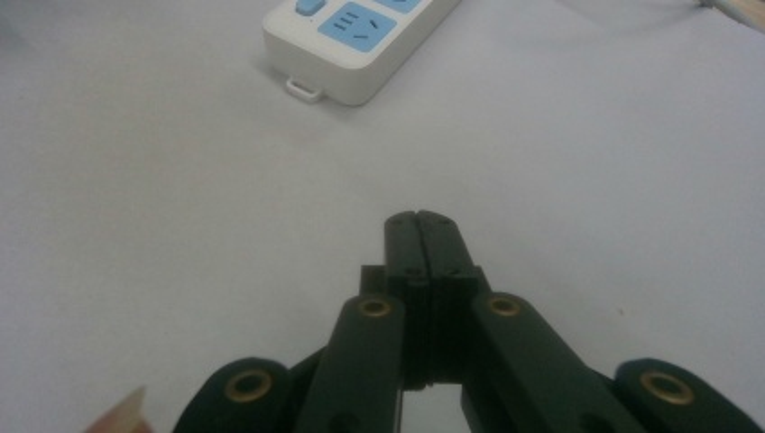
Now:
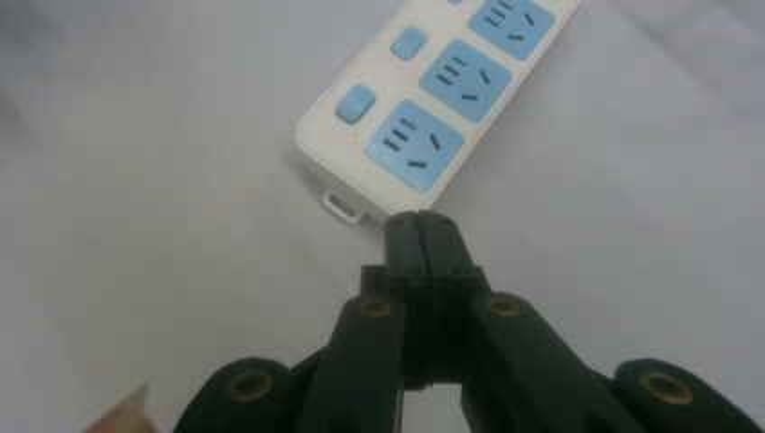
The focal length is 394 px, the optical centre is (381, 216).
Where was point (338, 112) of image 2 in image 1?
[296, 8]
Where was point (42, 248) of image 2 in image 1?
[31, 125]
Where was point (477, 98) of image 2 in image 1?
[405, 1]
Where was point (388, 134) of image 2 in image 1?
[337, 20]
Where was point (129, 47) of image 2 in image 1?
out of view
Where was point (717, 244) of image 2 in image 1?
[615, 111]
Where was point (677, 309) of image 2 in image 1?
[593, 154]
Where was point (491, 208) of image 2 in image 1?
[429, 91]
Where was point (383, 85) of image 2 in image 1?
out of view
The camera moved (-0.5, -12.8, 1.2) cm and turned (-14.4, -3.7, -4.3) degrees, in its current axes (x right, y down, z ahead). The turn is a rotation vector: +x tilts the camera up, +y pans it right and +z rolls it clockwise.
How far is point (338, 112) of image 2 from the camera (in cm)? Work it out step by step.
In image 1: (296, 8)
Lens distortion: small
Corrected for the turn = (296, 8) rotated by (14.4, 3.7, 4.3) degrees = (331, -144)
Disparity in y = -144 - 112 = -256 px
Pixels from centre = -144 - 216 = -360 px
Depth = (focal length * move down - pixels from centre * move ahead) / disparity = (394 * (-12.8) - (-360) * 1.2) / (-256) = (-5043.2 - (-432)) / (-256) = -4611.2 / (-256) = 18.0 cm
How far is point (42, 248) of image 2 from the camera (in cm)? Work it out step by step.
In image 1: (31, 125)
Lens distortion: small
Corrected for the turn = (31, 125) rotated by (14.4, 3.7, 4.3) degrees = (53, -7)
Disparity in y = -7 - 248 = -255 px
Pixels from centre = -7 - 216 = -223 px
Depth = (focal length * move down - pixels from centre * move ahead) / disparity = (394 * (-12.8) - (-223) * 1.2) / (-255) = (-5043.2 - (-267.6)) / (-255) = -4775.6 / (-255) = 18.7 cm
